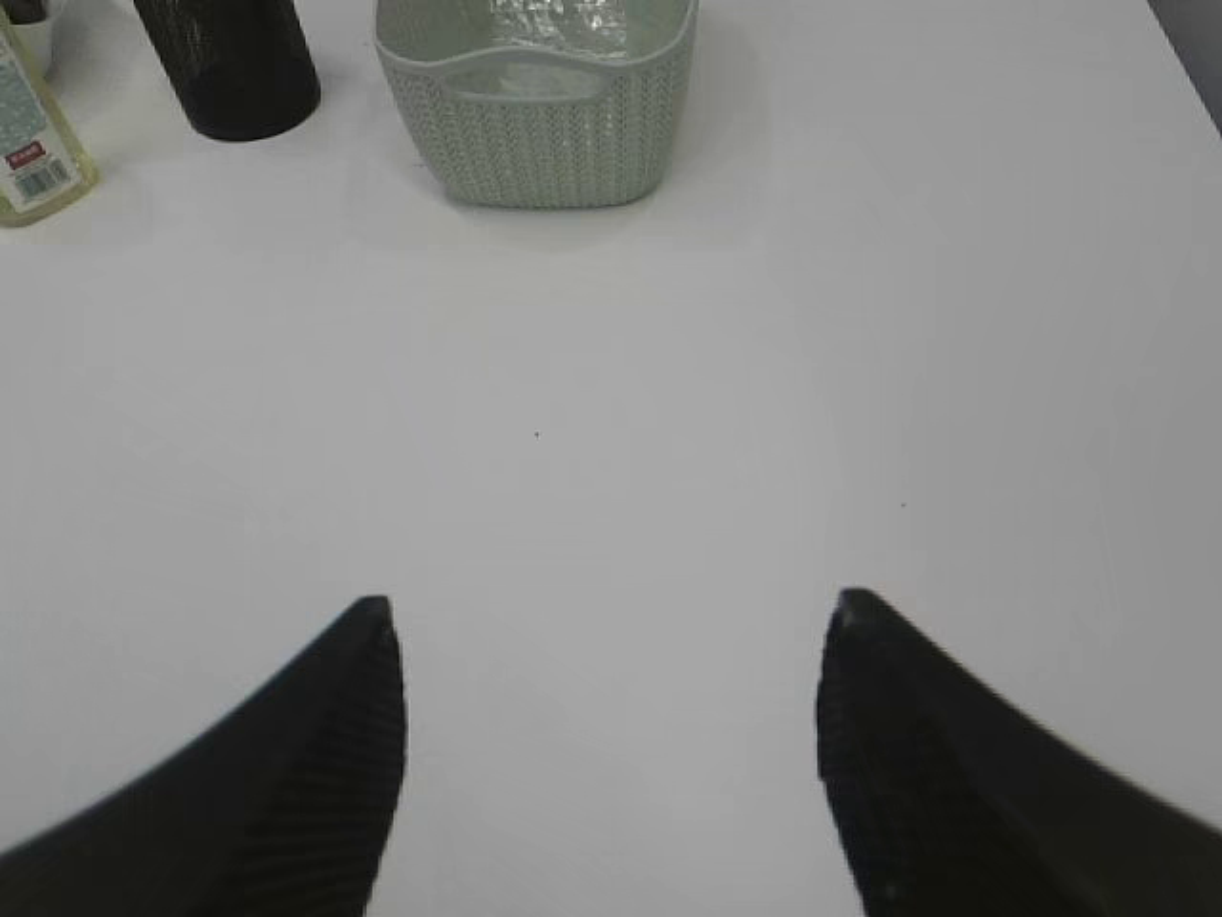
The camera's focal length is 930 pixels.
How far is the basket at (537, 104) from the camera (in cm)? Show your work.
True size ≈ 13.6 cm
Edge pixels: (398, 104), (682, 104)
Size in pixels = 682 − 398 = 284 px
Distance from the camera = focal length × true size ÷ size in pixels = 930 × 13.6 ÷ 284 = 44.5 cm
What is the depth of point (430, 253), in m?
0.479
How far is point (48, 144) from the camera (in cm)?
48.7
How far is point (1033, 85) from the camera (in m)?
0.542
